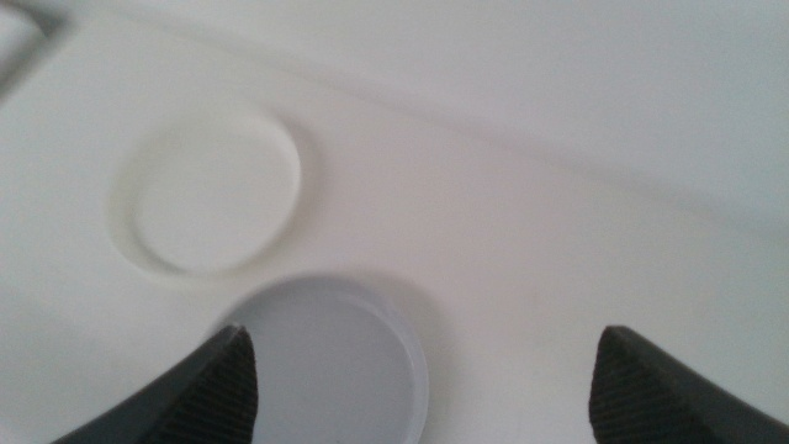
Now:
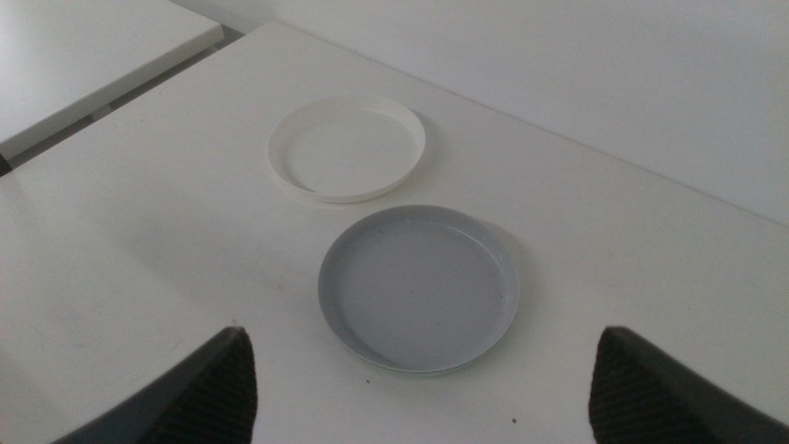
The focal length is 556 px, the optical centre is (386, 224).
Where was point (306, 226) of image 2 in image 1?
[166, 319]
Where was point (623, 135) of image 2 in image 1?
[536, 126]
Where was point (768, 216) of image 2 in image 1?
[717, 206]
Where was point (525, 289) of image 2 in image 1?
[438, 363]
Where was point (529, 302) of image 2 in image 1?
[444, 383]
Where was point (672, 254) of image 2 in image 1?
[607, 281]
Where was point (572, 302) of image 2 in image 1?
[495, 374]
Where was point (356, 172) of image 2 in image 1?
[223, 225]
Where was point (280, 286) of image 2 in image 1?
hidden
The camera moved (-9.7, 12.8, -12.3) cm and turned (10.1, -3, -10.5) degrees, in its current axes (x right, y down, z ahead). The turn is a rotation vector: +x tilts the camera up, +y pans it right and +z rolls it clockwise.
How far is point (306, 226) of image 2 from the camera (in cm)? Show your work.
Match in image 1: (166, 319)
Lens distortion: small
Corrected for the turn = (166, 319) rotated by (-10.1, 3, 10.5) degrees = (168, 380)
Parallax in y = 380 - 226 = 154 px
Pixels from centre = 380 - 224 = 156 px
Depth = (focal length · move down - pixels from centre · move ahead) / parallax = (556 · 12.8 - 156 · (-12.3)) / 154 = (7116.8 - (-1918.8)) / 154 = 9035.6 / 154 = 58.7 cm
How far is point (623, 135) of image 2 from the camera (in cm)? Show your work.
Match in image 1: (536, 126)
Lens distortion: small
Corrected for the turn = (536, 126) rotated by (-10.1, 3, 10.5) degrees = (572, 255)
Parallax in y = 255 - 135 = 120 px
Pixels from centre = 255 - 224 = 31 px
Depth = (focal length · move down - pixels from centre · move ahead) / parallax = (556 · 12.8 - 31 · (-12.3)) / 120 = (7116.8 - (-381.3)) / 120 = 7498.1 / 120 = 62.5 cm
